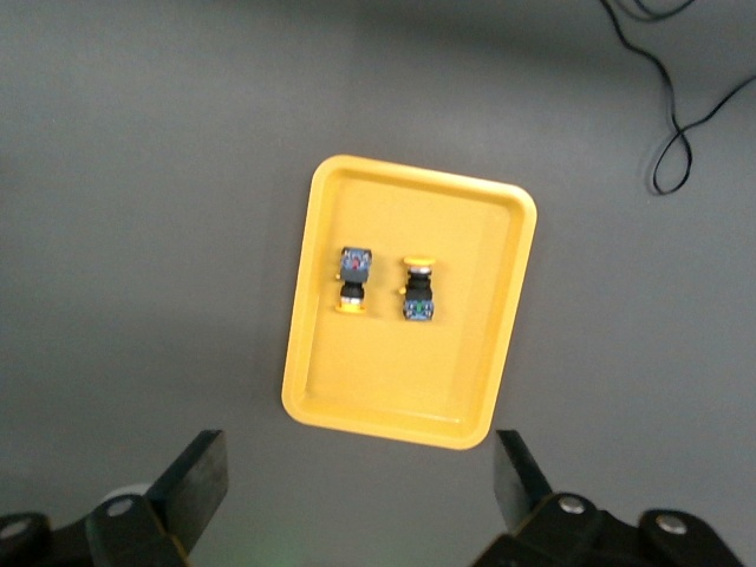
Query: Determine whether the yellow tray at (382,375) is narrower than 52 centimetres. Answer yes or no.
Result: Yes
